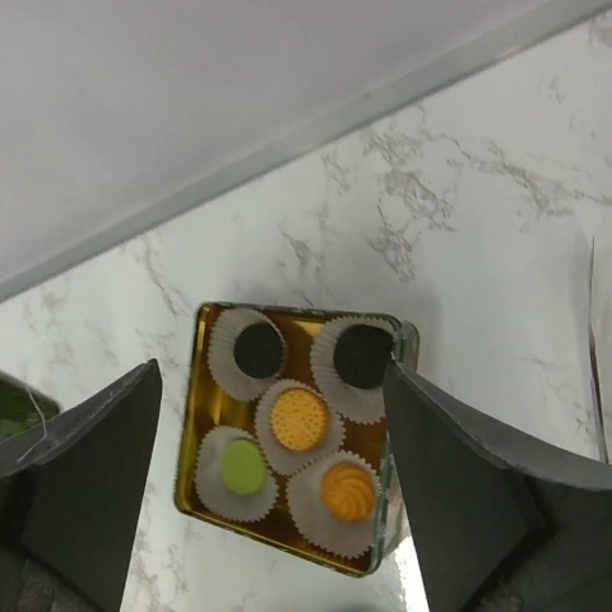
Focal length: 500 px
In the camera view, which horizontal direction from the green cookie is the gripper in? right
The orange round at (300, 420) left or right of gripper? right
